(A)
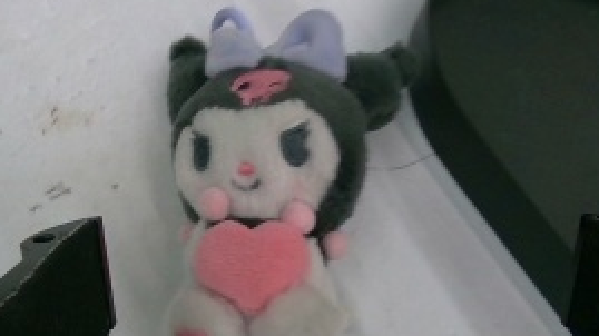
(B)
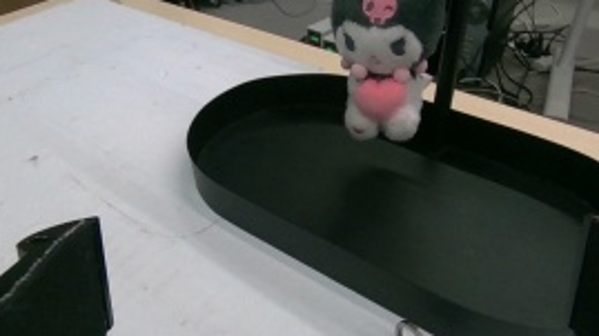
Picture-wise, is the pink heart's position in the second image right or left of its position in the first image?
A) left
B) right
B)
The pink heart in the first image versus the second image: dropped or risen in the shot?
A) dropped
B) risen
A)
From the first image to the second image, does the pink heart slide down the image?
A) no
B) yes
A)
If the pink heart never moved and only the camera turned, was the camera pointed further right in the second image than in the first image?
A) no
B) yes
A)
